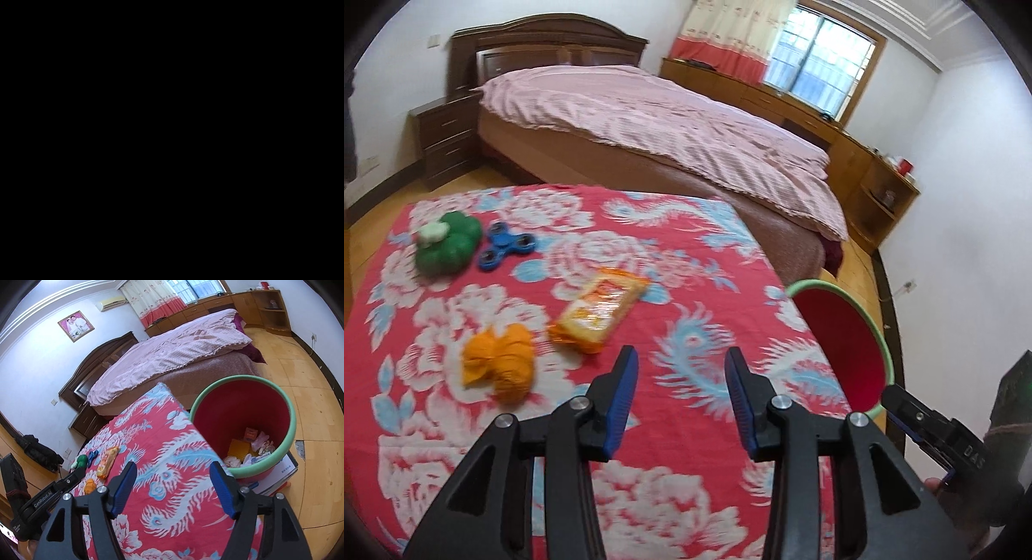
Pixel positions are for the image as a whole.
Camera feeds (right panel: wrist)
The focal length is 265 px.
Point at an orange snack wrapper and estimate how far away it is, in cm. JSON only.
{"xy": [597, 311], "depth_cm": 20.7}
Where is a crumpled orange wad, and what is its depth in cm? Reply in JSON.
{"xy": [500, 363], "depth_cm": 14.8}
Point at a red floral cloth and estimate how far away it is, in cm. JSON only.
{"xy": [679, 267], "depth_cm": 30.3}
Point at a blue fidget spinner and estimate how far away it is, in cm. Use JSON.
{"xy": [506, 250], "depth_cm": 23.3}
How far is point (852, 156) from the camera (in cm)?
209.7
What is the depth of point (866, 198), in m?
2.010
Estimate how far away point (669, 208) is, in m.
0.383
